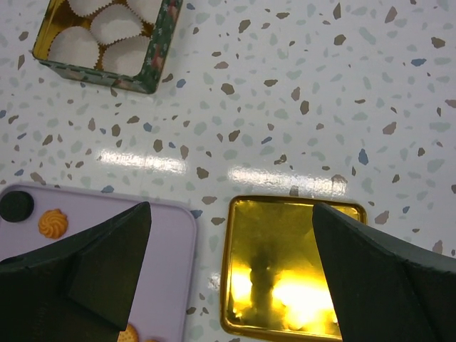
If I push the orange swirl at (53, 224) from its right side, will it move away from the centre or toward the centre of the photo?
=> away from the centre
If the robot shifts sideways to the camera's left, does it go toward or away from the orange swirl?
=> toward
